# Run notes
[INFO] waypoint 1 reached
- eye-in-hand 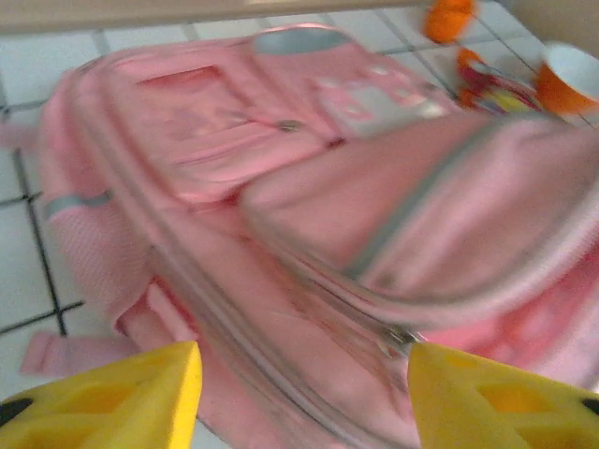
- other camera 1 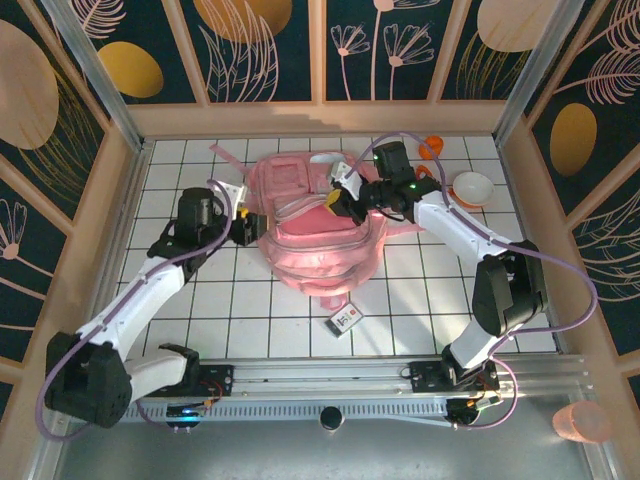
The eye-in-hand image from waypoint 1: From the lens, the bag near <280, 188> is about 194 mm away.
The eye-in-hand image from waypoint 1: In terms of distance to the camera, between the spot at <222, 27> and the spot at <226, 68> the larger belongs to the spot at <222, 27>.
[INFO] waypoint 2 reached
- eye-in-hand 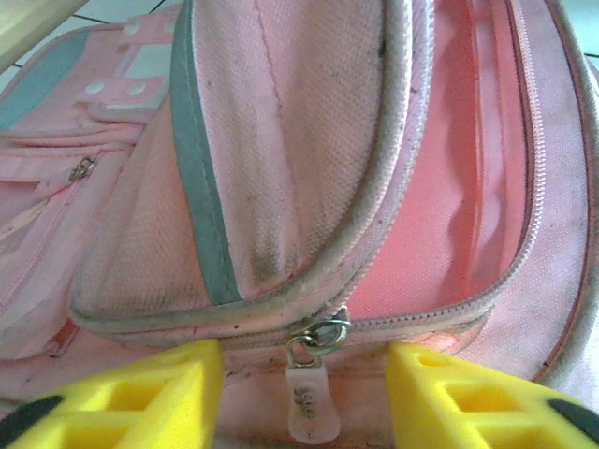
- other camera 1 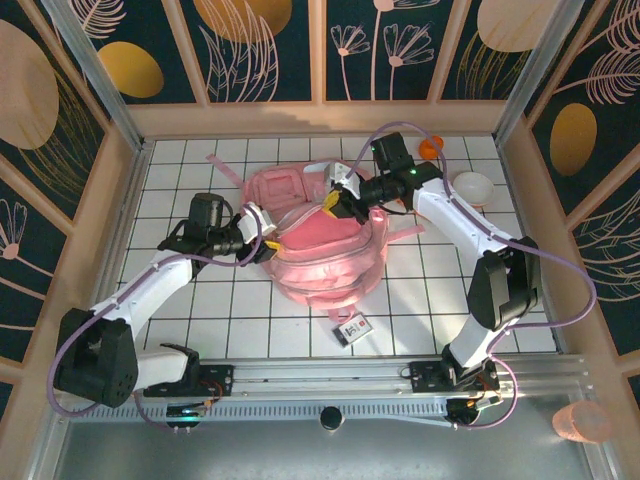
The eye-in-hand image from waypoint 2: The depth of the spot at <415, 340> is 91 mm.
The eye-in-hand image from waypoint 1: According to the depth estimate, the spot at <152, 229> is 209 mm from the camera.
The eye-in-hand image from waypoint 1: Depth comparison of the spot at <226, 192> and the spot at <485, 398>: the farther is the spot at <226, 192>.
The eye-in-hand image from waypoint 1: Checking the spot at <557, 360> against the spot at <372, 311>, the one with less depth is the spot at <372, 311>.
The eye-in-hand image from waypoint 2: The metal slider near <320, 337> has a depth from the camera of 93 mm.
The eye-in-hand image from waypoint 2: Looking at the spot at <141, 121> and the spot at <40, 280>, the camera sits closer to the spot at <40, 280>.
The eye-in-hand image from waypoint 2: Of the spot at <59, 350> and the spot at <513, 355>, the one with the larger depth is the spot at <59, 350>.
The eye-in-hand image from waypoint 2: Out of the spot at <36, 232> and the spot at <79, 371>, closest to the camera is the spot at <79, 371>.
